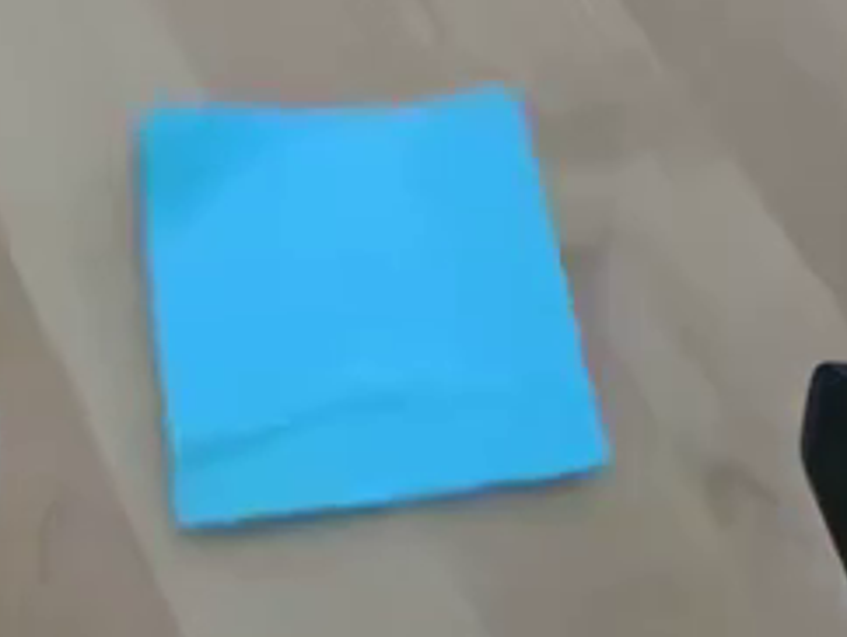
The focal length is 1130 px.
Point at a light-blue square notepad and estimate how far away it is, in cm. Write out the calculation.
Location: (369, 348)
Edge pixels: (154, 322), (560, 271)
Span in the image = √((560 − 154)² + (322 − 271)²) = 409 px
Actual span ≈ 7.5 cm
Depth = focal length × actual span / span in the image = 1130 × 7.5 / 409 = 20.7 cm
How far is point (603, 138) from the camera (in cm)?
23.3
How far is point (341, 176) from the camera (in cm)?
21.4
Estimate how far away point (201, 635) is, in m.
0.184
